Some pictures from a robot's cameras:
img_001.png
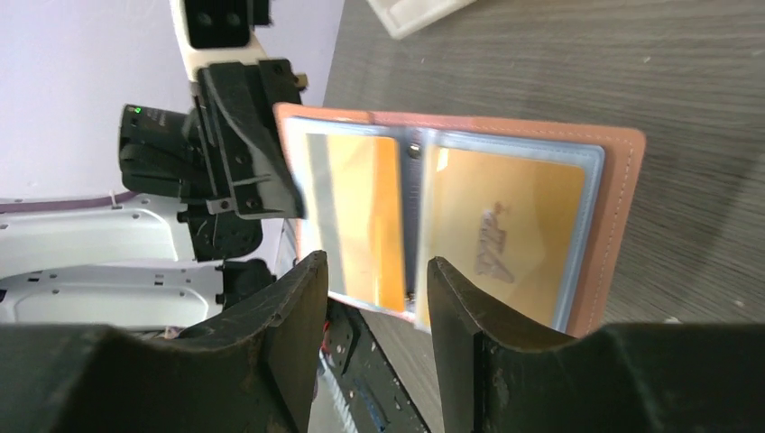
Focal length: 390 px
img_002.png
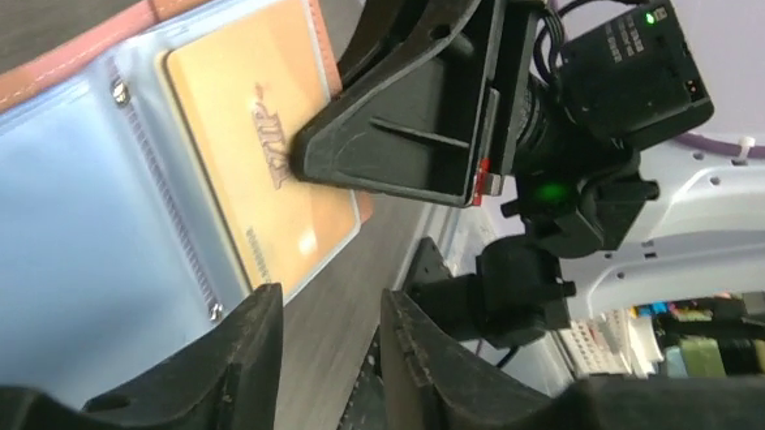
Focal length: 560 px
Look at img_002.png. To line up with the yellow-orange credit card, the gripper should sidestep left.
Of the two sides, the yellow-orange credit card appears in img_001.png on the right.
